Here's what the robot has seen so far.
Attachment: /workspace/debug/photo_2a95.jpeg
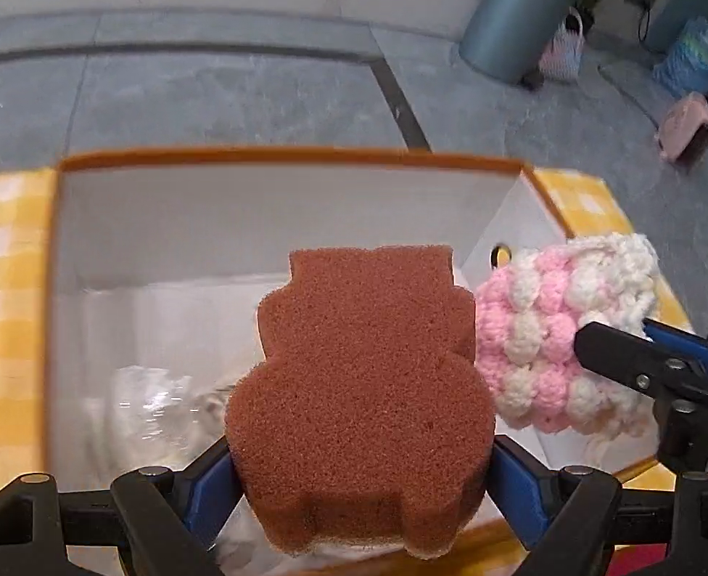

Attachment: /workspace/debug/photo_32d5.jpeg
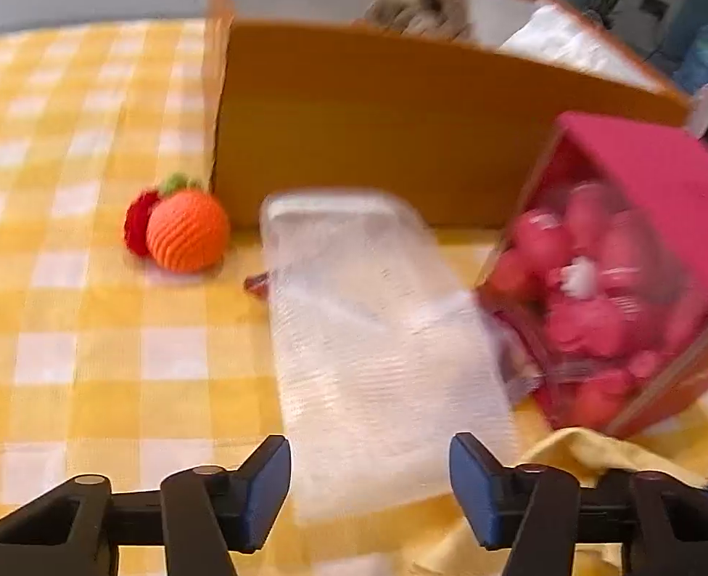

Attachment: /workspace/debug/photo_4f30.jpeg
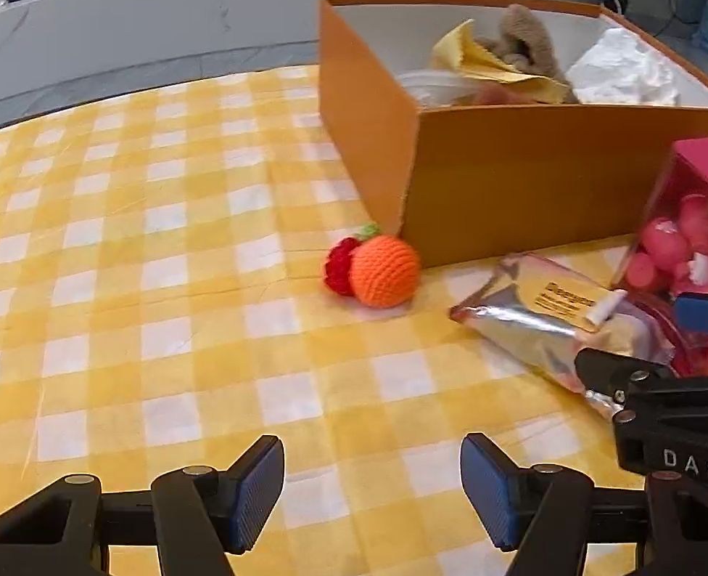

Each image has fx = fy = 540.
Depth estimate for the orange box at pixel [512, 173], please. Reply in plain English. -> I'd say 11.9 inches.
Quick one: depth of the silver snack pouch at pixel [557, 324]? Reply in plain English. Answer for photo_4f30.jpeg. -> Roughly 10.5 inches.
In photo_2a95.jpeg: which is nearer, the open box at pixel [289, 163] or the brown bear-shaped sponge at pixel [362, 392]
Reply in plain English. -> The brown bear-shaped sponge, by the look of it.
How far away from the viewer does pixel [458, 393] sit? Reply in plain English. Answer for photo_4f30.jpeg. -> Around 11.0 inches.
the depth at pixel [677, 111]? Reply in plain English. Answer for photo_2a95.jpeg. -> That's 60.9 inches.
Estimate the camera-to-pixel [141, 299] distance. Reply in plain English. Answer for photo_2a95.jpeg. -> 12.7 inches, roughly.
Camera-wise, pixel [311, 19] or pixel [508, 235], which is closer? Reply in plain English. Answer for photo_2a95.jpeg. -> pixel [508, 235]
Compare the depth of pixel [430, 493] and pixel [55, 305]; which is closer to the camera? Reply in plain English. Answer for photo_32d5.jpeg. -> I'd say pixel [430, 493].
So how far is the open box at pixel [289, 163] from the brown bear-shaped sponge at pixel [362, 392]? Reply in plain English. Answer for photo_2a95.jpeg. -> approx 7.4 inches
